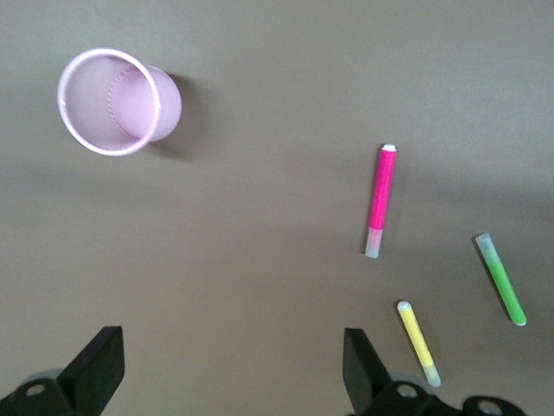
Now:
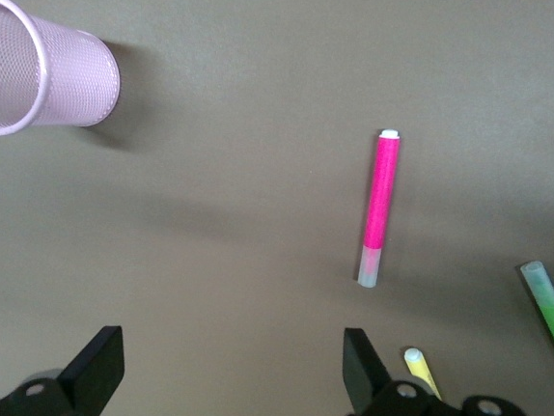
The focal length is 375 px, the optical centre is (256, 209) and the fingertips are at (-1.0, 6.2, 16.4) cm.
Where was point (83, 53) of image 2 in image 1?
[165, 88]
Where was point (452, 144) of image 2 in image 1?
[431, 153]
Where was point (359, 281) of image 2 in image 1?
[366, 254]
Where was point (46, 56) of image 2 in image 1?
[159, 98]
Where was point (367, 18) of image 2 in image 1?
[372, 64]
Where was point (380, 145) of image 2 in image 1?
[383, 155]
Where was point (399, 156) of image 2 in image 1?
[395, 163]
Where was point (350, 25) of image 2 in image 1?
[360, 68]
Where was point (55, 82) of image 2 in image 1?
[160, 116]
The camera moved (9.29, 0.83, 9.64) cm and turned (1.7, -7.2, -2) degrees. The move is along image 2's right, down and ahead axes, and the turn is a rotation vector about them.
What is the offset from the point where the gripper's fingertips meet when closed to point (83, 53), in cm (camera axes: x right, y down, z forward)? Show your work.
Match in image 1: (165, 88)
Lens distortion: small
Corrected for the turn = (165, 88) rotated by (-1.7, 7.2, 2) degrees = (218, 100)
Shift in x = 218 − 83 = 135 px
Pixels from centre = 218 − 256 = -38 px
Depth = (focal length × move right − pixels from centre × move ahead) / shift = (375 × 9.29 − (-38) × 9.64) / 135 = (3483.75 − (-366.32)) / 135 = 3850.07 / 135 = 28.5 cm
Right of the camera ≈ -13.3 cm
Down from the camera ≈ -12.0 cm
Offset = (right, down, depth) − fingertips = (-13.3, -12.0, 28.5) − (-1.0, 6.2, 16.4) = (-12.3, -18.2, 12.1) cm
Between the fingers? no
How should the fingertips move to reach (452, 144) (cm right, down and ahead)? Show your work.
Match in image 1: (431, 153)
Lens distortion: small
Corrected for the turn = (431, 153) rotated by (-1.7, 7.2, 2) degrees = (493, 168)
Shift in x = 493 − 452 = 41 px
Pixels from centre = 493 − 256 = 237 px
Depth = (focal length × move right − pixels from centre × move ahead) / shift = (375 × 9.29 − 237 × 9.64) / 41 = (3483.75 − 2284.68) / 41 = 1199.07 / 41 = 29.2 cm
Right of the camera = (x − centre x) × depth / focal length = (452 − 256) × 29.2 / 375 = 15.3 cm
Down from the camera = (y − centre y) × depth / focal length = (144 − 209) × 29.2 / 375 = -5.1 cm
Offset = (right, down, depth) − fingertips = (15.3, -5.1, 29.2) − (-1.0, 6.2, 16.4) = (16.3, -11.3, 12.8) cm
Between the fingers? no
